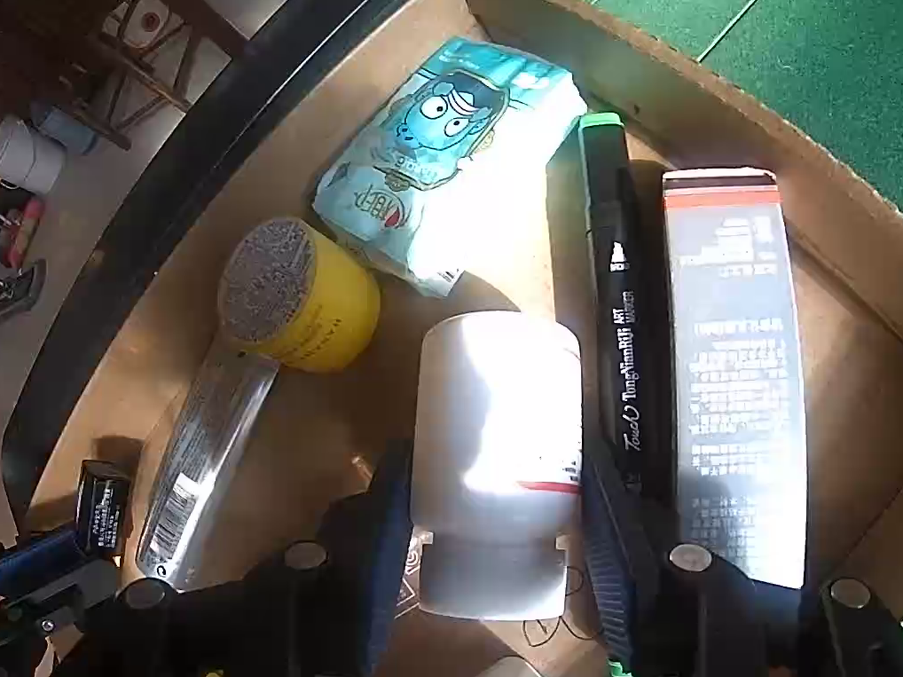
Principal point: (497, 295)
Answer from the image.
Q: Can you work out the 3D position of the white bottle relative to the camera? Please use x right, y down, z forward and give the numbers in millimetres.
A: [2, 12, 99]
